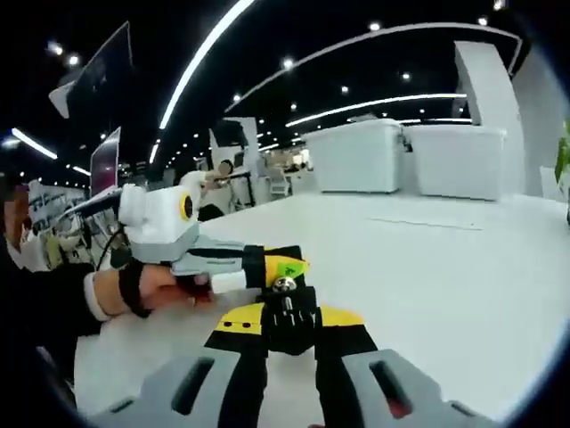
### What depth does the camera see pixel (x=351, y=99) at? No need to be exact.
4.0m

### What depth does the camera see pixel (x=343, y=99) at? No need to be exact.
4.0m

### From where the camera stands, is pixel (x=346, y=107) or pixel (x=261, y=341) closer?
pixel (x=261, y=341)

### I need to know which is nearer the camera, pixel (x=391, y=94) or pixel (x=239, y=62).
pixel (x=239, y=62)

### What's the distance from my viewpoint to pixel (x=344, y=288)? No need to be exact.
0.2m

